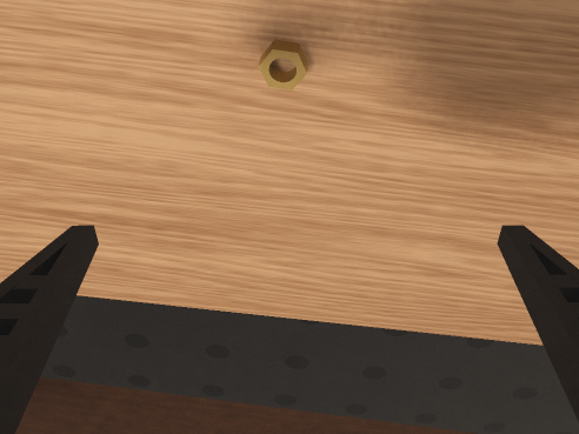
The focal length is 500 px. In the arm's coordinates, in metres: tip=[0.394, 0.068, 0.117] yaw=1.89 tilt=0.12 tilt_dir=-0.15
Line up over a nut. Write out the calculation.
Nut: at (279, 75)
Where the gripper would land: (312, 41)
Error right in the picture ≈ -0.012 m
Error up in the picture ≈ -0.013 m
Picture right, in the arm's axes = (cos(yaw), sin(yaw)) = (cos(1.89), sin(1.89)) = (-0.314, 0.949)
Picture up, in the arm's axes = (-sin(yaw), cos(yaw)) = (-0.949, -0.314)
Move = error right · picture right + error up · picture up = -0.012 · (-0.314, 0.949) + (-0.013) · (-0.949, -0.314) = (0.016, -0.007) m
Target = tip + move = (0.394, 0.068) + (0.016, -0.007) = (0.410, 0.061) m
Length of the move = √(0.016² + (-0.007)²) = 0.017 m
Already lined up (within 0.02 m)? 0.017 < 0.02, so yes
